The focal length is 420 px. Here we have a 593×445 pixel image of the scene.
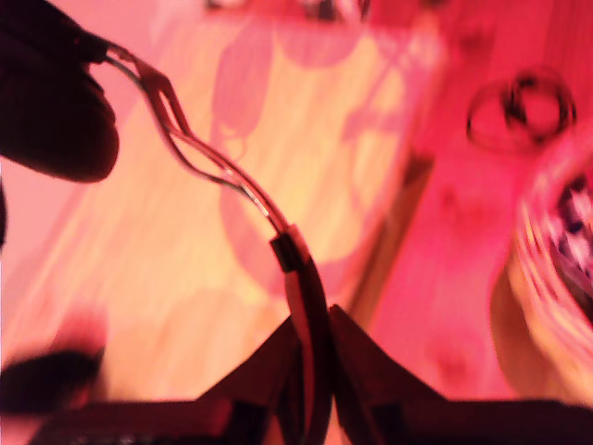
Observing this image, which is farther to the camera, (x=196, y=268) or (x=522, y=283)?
(x=196, y=268)

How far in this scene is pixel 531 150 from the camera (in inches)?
15.65

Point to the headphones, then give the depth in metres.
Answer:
(309,307), 0.107 metres

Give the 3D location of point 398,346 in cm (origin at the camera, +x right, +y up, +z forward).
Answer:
(8.3, -10.4, 37.8)

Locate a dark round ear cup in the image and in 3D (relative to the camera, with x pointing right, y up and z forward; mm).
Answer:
(56, 102), at (-66, 34, 112)

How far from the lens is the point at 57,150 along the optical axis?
11.8 cm

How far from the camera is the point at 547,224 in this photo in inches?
10.18

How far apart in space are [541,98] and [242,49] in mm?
292

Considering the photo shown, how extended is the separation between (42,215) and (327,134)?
295 mm

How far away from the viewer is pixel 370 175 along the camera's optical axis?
0.962ft

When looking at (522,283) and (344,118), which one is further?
(344,118)

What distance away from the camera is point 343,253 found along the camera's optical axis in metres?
0.279

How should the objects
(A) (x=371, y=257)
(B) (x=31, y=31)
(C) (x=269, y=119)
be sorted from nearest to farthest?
(B) (x=31, y=31), (A) (x=371, y=257), (C) (x=269, y=119)

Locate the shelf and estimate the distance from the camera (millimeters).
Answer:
[306,140], 325 millimeters

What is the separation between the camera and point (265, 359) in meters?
0.096

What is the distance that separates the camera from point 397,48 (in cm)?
32.5

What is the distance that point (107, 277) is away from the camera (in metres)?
0.351

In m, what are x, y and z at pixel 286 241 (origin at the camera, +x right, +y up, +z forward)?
(-0.005, -0.003, 0.107)

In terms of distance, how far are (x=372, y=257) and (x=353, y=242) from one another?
0.019 metres

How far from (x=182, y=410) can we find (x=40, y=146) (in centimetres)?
9.2
